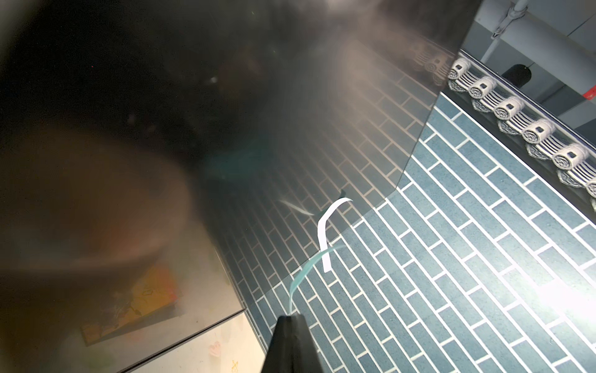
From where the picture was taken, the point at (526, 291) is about 0.470 metres away.
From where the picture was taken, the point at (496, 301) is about 0.487 metres away.
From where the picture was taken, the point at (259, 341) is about 0.660 metres away.
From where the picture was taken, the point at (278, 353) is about 0.069 metres away.
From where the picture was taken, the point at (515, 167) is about 0.494 metres away.
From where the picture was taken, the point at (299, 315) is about 0.092 metres away.
